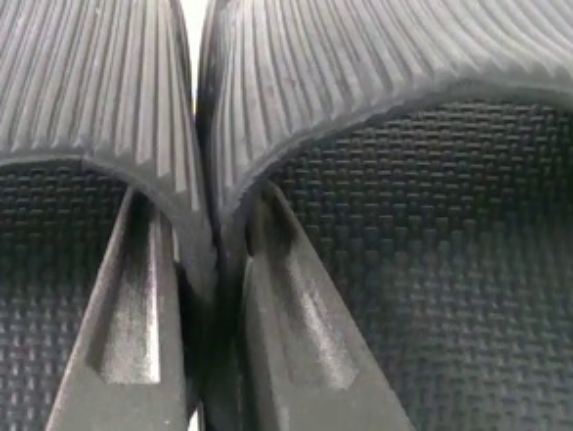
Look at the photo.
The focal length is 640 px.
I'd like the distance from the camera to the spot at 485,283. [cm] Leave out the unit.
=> 12.5
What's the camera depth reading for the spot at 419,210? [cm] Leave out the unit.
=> 13.1
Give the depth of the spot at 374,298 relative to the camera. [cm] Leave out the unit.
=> 12.0
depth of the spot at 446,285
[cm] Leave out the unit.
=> 12.4
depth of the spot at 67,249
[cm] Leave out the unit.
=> 11.6
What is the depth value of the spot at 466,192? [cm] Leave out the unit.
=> 13.5
